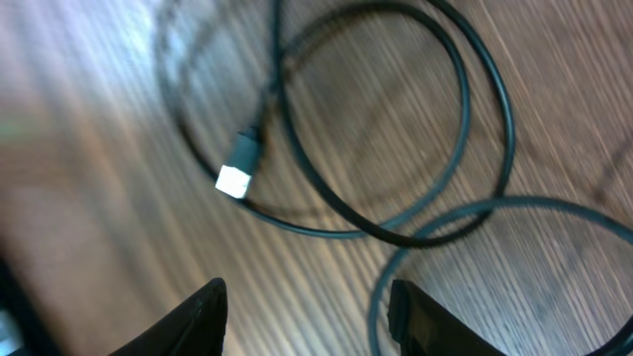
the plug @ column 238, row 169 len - 3.6cm
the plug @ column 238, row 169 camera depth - 15.8cm
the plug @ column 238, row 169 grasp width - 1.4cm
